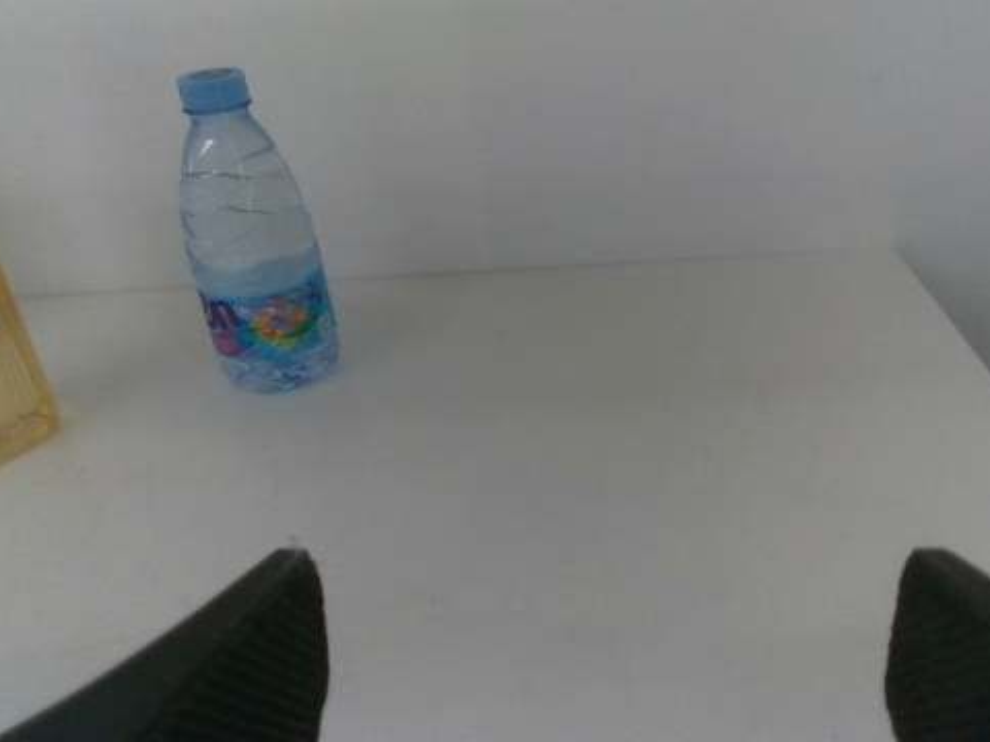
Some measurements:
the bottle located at 250,238 forward separation from fingertips along the gripper's pointing direction: 37 cm.
required lateral move for the bottle located at 250,238: Left.
